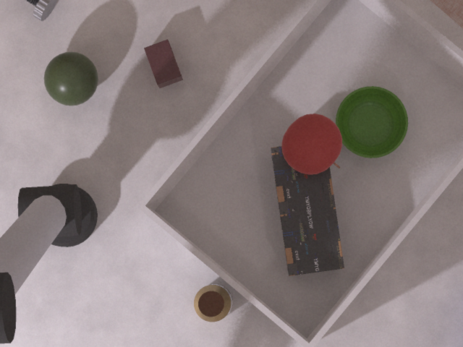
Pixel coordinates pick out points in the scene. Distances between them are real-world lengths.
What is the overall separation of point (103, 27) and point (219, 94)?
17.0cm

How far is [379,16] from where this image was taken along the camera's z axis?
1.657 metres

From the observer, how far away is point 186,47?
1666 millimetres

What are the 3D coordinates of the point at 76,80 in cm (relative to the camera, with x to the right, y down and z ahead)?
(-18.8, -11.2, 160.2)

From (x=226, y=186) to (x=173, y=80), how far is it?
147 mm

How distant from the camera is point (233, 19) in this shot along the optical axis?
1666mm

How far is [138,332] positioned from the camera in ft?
5.382

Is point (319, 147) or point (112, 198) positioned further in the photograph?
point (112, 198)

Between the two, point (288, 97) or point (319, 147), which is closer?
point (319, 147)

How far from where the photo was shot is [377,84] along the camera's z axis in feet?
5.416

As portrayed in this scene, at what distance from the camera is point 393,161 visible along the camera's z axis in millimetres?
1643

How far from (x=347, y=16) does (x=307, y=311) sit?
1.218 ft

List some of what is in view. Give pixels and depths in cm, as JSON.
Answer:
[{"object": "block", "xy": [163, 63], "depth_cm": 163.0}, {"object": "box", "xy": [307, 218], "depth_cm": 158.1}]

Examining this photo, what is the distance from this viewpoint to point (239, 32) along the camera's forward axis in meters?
1.665

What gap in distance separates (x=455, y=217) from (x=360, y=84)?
8.00 inches

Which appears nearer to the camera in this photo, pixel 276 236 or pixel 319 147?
pixel 319 147

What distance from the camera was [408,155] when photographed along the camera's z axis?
1642mm

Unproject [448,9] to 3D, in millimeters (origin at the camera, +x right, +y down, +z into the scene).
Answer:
(379, -287, 2311)
